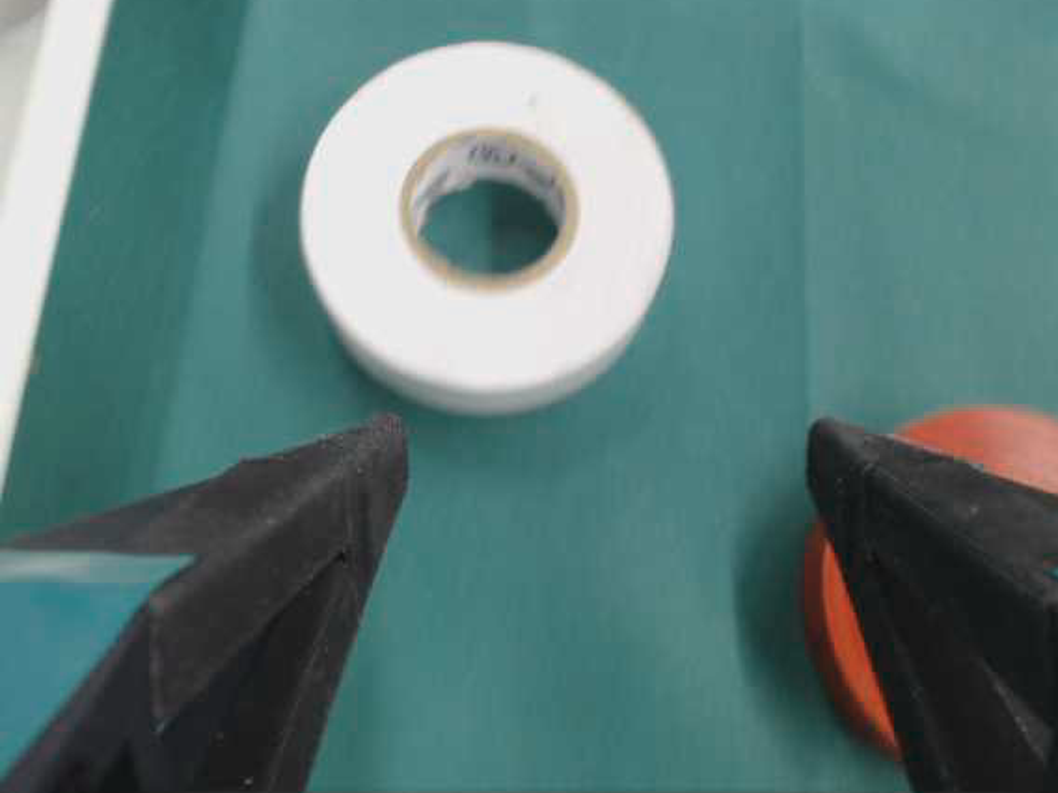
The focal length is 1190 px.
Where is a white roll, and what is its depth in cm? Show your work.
Pixel: (457, 116)
Opposite edges: (302, 228), (671, 228)
Size in pixels = 671 - 302 = 369 px
Physical size ~ 7.4 cm
Distance from the camera = focal length * physical size / size in pixels = 1190 * 7.4 / 369 = 23.9 cm
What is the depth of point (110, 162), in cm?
25.4
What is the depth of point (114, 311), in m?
0.24
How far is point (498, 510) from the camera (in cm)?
24.1
